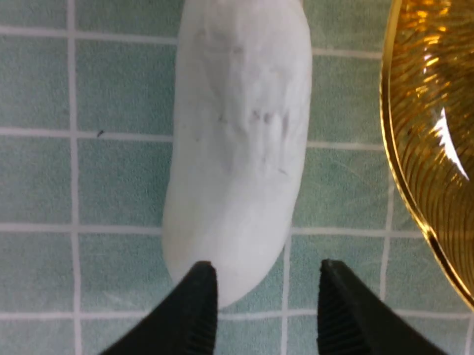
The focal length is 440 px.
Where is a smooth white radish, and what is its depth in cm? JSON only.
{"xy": [239, 148], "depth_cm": 14.9}
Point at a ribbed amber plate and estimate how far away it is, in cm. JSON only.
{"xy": [413, 162], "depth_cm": 20.0}
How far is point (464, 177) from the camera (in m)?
0.21
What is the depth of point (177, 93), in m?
0.16
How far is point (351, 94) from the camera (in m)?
0.20
